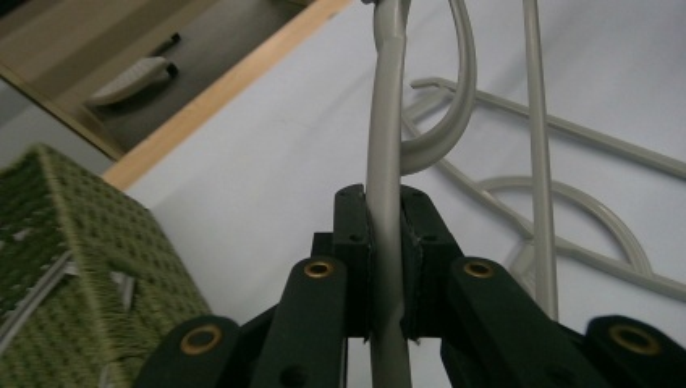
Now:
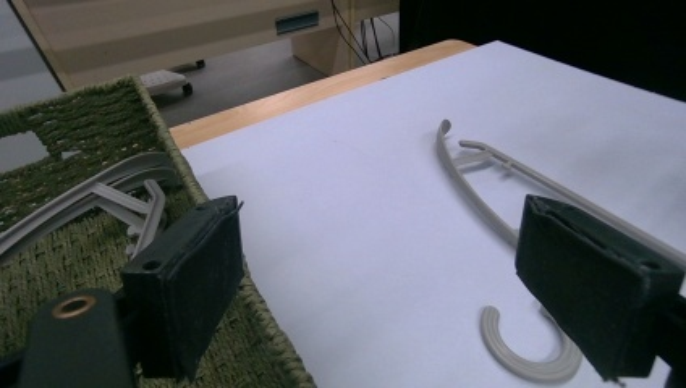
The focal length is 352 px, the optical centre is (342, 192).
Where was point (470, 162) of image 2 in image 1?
[426, 106]
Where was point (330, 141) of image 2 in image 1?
[278, 123]
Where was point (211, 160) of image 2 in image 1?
[168, 182]
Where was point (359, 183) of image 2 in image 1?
[312, 167]
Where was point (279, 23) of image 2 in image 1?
out of view
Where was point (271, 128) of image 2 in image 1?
[219, 125]
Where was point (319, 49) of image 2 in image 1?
out of view
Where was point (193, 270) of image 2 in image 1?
on the gripper
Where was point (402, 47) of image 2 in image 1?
out of view
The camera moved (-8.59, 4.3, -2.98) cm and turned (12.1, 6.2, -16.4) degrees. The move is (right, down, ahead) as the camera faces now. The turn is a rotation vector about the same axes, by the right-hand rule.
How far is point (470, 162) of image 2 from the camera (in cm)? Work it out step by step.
Match in image 1: (426, 106)
Lens distortion: small
With the camera's turn undone = (426, 106) rotated by (-12.1, -6.2, 16.4) degrees = (395, 203)
Parallax in x = 395 - 470 = -75 px
Pixels from centre = 395 - 342 = 53 px
Depth = (focal length * move right - pixels from centre * move ahead) / parallax = (352 * (-8.59) - 53 * (-2.98)) / (-75) = (-3023.68 - (-157.94)) / (-75) = -2865.74 / (-75) = 38.2 cm
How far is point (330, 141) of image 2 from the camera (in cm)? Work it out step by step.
Match in image 1: (278, 123)
Lens distortion: small
With the camera's turn undone = (278, 123) rotated by (-12.1, -6.2, 16.4) degrees = (252, 176)
Parallax in x = 252 - 330 = -78 px
Pixels from centre = 252 - 342 = -90 px
Depth = (focal length * move right - pixels from centre * move ahead) / parallax = (352 * (-8.59) - (-90) * (-2.98)) / (-78) = (-3023.68 - 268.2) / (-78) = -3291.88 / (-78) = 42.2 cm
